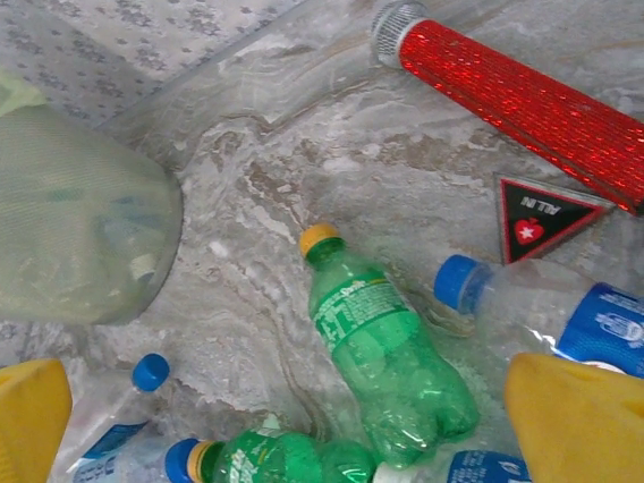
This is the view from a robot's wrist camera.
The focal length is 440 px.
If a marble started at the red cylinder @ (520, 98) and rolled straight toward the right edge of the photo, would it cross the photo's centre line?
a) yes b) no
b

In the image, which direction should the black triangular sticker @ (537, 215) be nudged to increase its distance from the orange cap @ (318, 238), right or left?
a) left b) right
b

Looking through the camera, which side of the red cylinder @ (520, 98) does the orange cap @ (318, 238) not sit on, left or right?
a) left b) right
b

